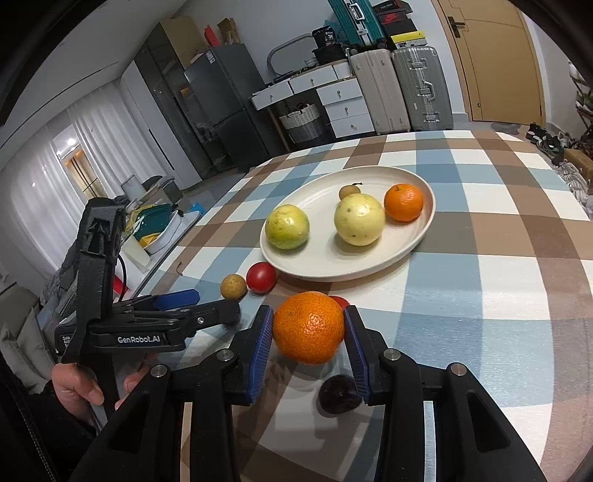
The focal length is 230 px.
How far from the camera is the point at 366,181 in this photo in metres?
0.333

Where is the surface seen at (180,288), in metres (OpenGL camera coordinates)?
(-0.210, -0.052, -0.334)

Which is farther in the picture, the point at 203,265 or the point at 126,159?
the point at 126,159

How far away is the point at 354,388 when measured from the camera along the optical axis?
12.9 cm

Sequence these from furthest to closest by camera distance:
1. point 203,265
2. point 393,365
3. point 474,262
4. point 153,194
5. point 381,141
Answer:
1. point 153,194
2. point 381,141
3. point 203,265
4. point 474,262
5. point 393,365

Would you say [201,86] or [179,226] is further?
[201,86]

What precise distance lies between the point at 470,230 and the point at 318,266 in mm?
177

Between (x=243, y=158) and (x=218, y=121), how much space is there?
2.282 ft

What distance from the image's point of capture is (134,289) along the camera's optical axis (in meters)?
0.729

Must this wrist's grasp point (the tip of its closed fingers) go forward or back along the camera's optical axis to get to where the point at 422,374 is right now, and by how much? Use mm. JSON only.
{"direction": "back", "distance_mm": 59}

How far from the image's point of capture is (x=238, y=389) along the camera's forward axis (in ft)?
0.210

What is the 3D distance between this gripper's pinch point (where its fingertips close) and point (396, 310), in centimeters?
9.0

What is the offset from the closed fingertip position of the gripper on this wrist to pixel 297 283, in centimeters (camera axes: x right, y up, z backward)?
(-1.2, 0.8, -11.7)

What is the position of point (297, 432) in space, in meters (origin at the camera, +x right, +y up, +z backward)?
(-0.008, -0.131, -0.133)

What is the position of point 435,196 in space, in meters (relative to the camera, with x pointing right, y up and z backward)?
(0.172, 0.081, -0.264)

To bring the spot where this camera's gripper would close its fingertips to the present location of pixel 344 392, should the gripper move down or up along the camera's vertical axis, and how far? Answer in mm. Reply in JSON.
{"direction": "down", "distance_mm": 51}

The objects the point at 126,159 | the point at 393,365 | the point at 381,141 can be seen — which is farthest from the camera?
the point at 126,159

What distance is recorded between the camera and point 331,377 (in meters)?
0.142

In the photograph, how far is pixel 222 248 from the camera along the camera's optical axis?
0.370m

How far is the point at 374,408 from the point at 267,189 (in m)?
0.466

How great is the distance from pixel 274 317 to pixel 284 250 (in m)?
0.166

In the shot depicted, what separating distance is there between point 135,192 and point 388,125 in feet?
7.768

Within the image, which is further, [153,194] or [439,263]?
[153,194]

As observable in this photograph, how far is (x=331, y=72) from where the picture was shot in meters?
1.624

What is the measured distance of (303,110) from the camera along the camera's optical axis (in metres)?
2.064

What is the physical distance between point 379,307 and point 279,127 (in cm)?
293.0

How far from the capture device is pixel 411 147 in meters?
0.401
